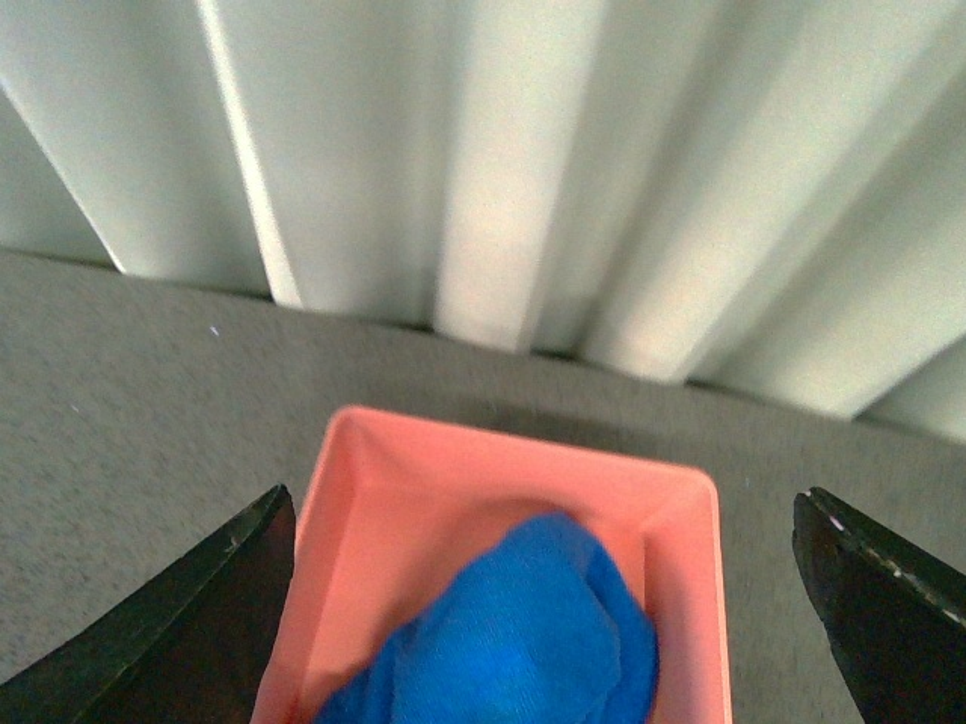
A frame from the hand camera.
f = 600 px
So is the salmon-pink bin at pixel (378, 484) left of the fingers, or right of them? Left.
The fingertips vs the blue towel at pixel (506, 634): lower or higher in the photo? Higher.
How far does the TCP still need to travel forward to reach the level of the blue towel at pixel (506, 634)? 12 centimetres.
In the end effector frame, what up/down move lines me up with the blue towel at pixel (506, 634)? Down: 20 centimetres.
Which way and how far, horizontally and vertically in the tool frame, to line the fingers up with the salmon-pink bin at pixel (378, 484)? Left: 9 centimetres, down: 22 centimetres.
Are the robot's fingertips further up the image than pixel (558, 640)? Yes.
